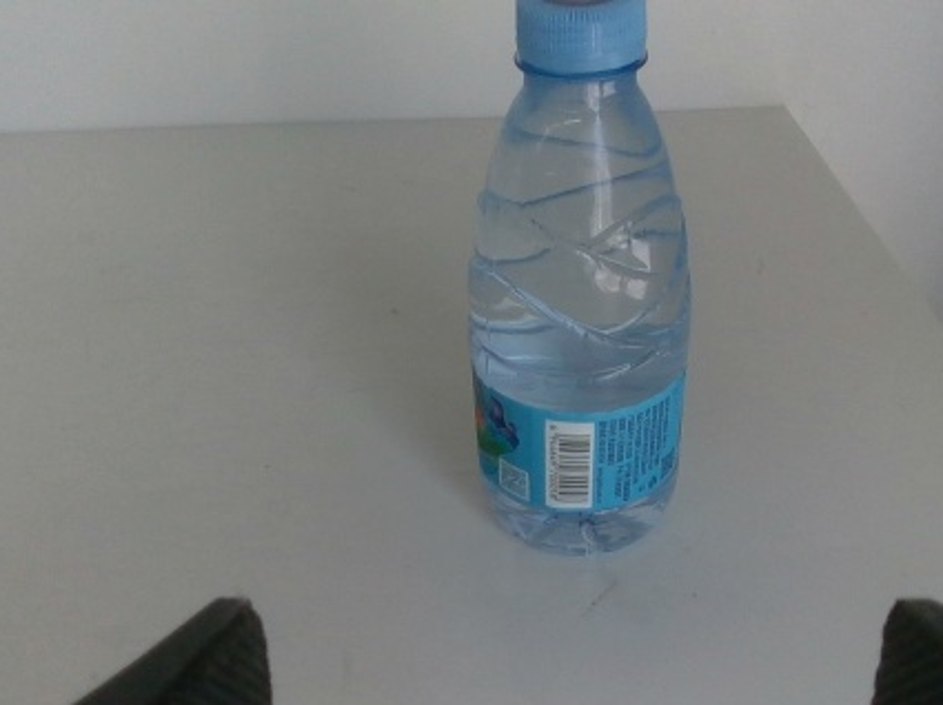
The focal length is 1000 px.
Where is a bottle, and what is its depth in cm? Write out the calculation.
Position in the image: (580, 278)
Edge pixels: (469, 277), (688, 277)
Size in the image = 688 − 469 = 219 px
Real size ≈ 6.1 cm
Depth = focal length × real size ÷ size in the image = 1000 × 6.1 ÷ 219 = 27.9 cm
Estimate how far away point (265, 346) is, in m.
0.420
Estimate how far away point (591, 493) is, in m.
0.296
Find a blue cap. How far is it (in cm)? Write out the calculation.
Position in the image: (564, 45)
Edge pixels: (518, 37), (644, 37)
Size in the image = 644 − 518 = 126 px
Real size ≈ 3.0 cm
Depth = focal length × real size ÷ size in the image = 1000 × 3.0 ÷ 126 = 23.8 cm
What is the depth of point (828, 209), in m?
0.527
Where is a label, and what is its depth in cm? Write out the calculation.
Position in the image: (571, 462)
Edge pixels: (477, 442), (677, 445)
Size in the image = √((677 − 477)² + (445 − 442)²) = 200 px
Real size ≈ 6.1 cm
Depth = focal length × real size ÷ size in the image = 1000 × 6.1 ÷ 200 = 30.5 cm
